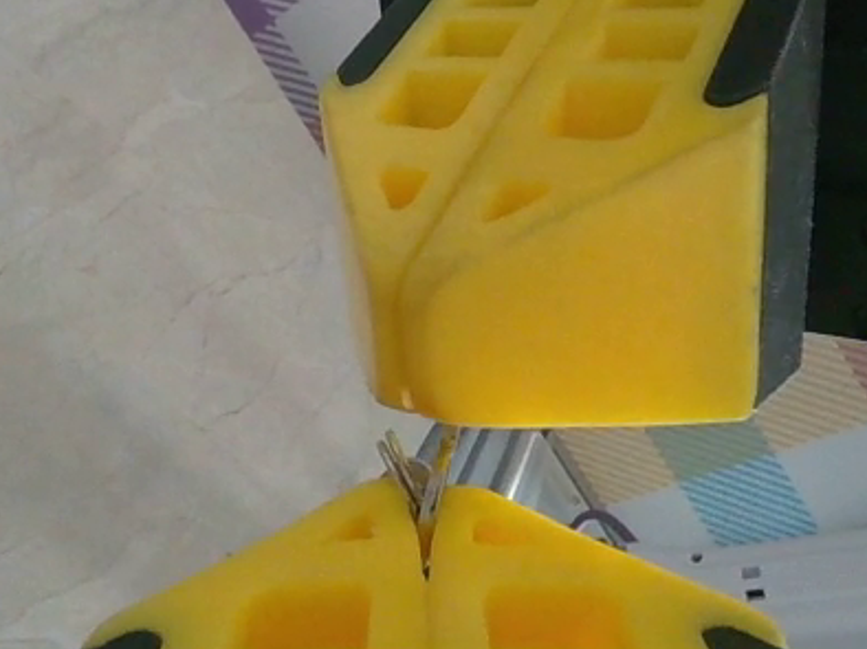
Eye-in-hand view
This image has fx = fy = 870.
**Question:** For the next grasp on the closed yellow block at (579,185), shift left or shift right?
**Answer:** Right

